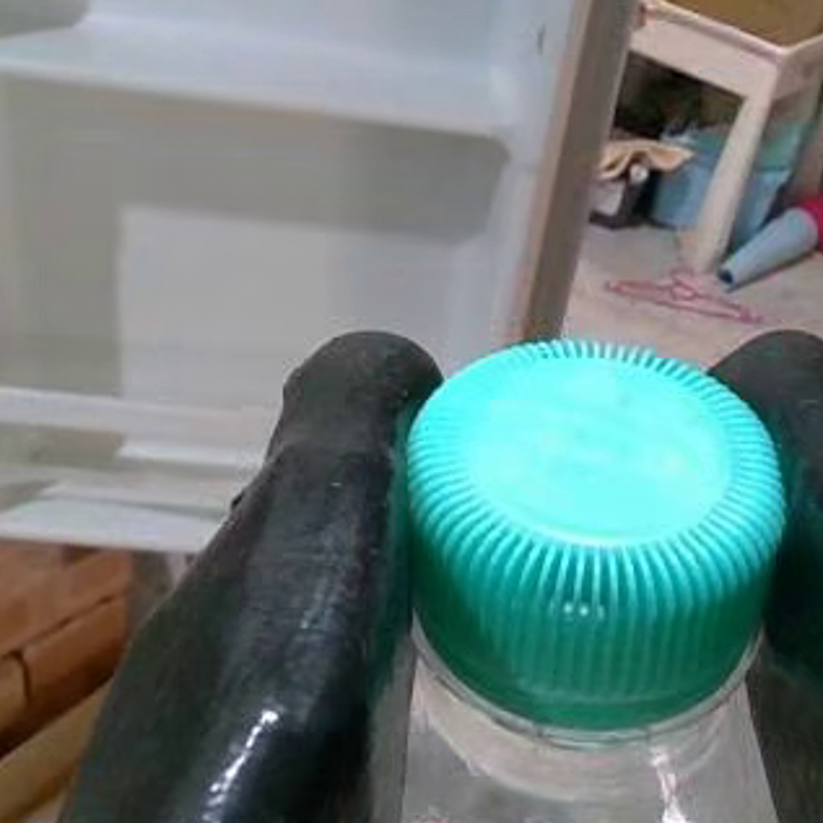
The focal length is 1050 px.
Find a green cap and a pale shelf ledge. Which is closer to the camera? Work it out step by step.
Green cap: pixel (598, 502), depth ≈ 7.5 cm
Pale shelf ledge: pixel (102, 53), depth ≈ 57.8 cm
Compare the depths: 7.5 < 57.8
Answer: green cap
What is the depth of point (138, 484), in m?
0.762
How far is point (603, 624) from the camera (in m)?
0.070
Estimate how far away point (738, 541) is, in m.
0.074
